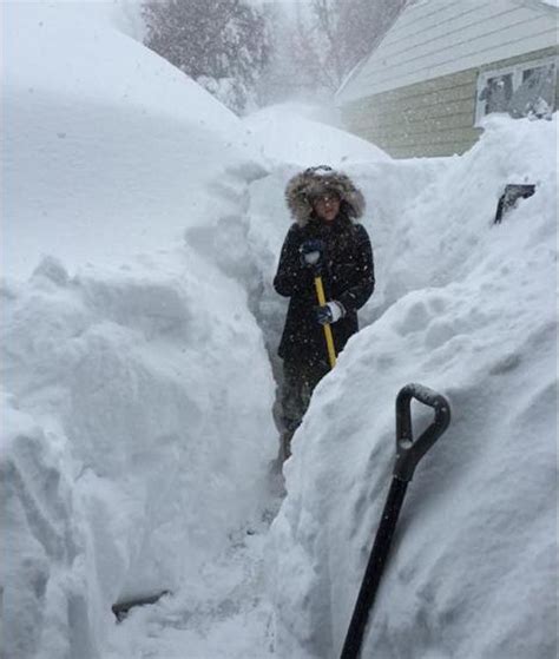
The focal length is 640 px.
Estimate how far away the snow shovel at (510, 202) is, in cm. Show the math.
Opposite edges: (493, 221), (536, 186)
Actual size ≈ 28.5 cm
Size in the image = √((536 - 493)² + (221 - 186)²) = 55 px
Distance from the camera = focal length × actual size / size in the image = 640 × 28.5 / 55 = 331.6 cm
